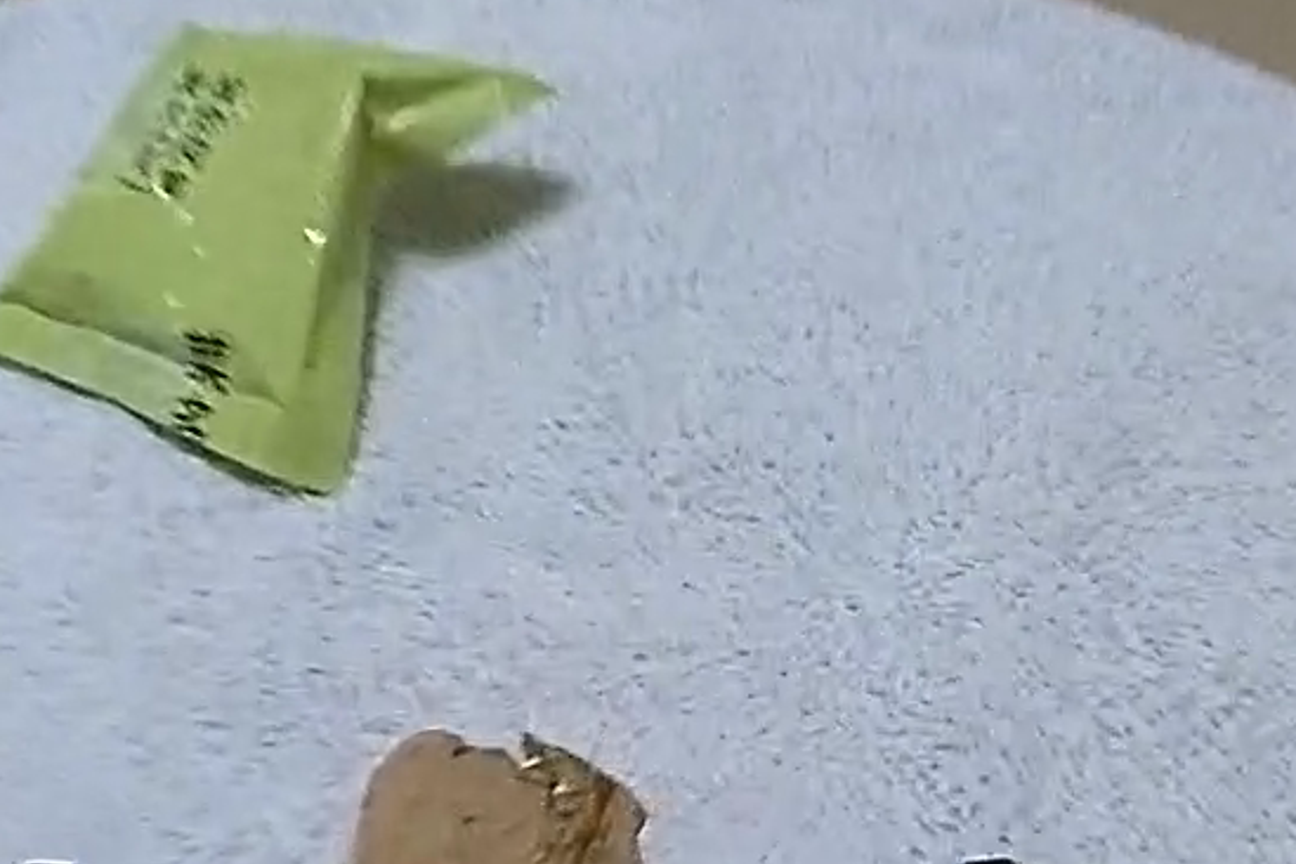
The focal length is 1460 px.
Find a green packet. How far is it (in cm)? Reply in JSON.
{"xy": [192, 279], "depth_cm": 18.6}
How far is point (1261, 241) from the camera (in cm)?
17.6
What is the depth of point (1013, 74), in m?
0.20
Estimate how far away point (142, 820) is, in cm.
15.8
